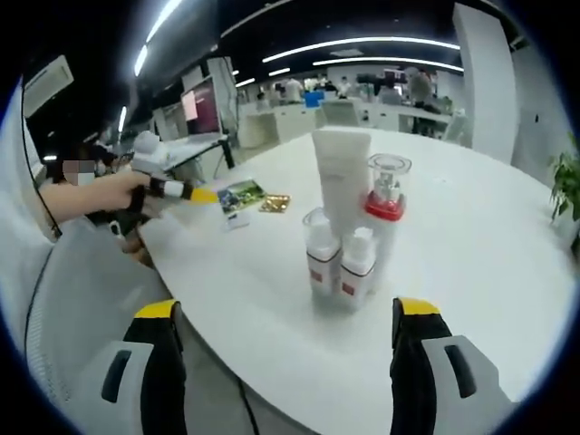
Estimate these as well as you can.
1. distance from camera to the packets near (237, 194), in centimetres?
51.8 cm
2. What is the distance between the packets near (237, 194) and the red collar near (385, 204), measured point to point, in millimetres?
429 mm
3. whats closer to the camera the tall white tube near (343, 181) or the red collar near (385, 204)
The red collar
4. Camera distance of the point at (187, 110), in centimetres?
71.0 cm
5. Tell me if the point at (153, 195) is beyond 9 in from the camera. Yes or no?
Yes
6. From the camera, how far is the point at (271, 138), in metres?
3.415 m
